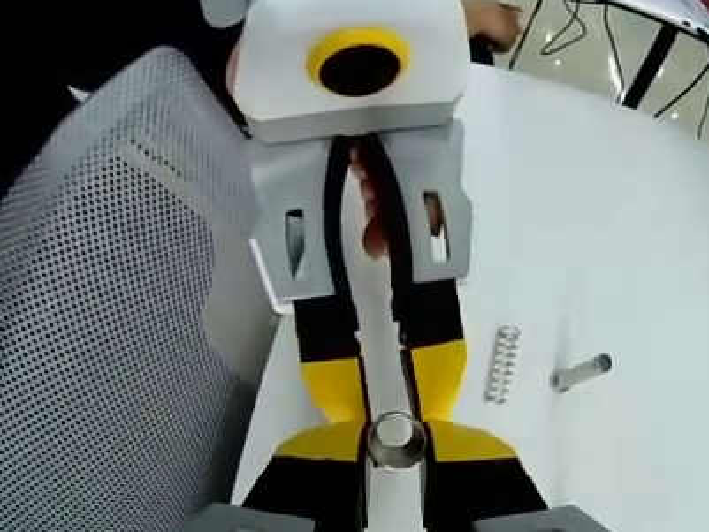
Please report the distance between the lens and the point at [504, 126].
336mm.
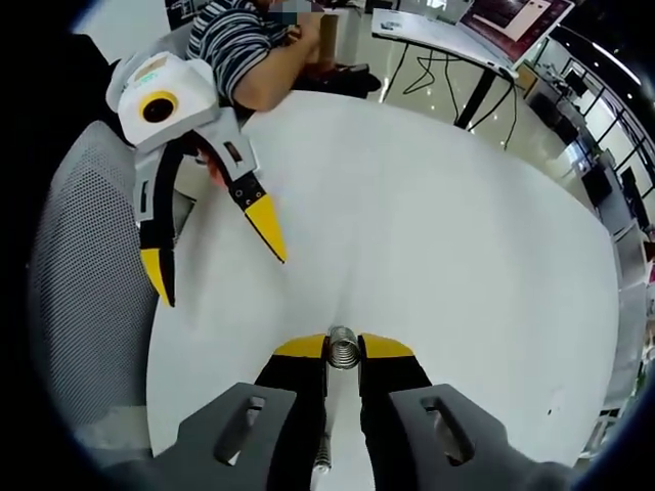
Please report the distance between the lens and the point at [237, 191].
135mm.
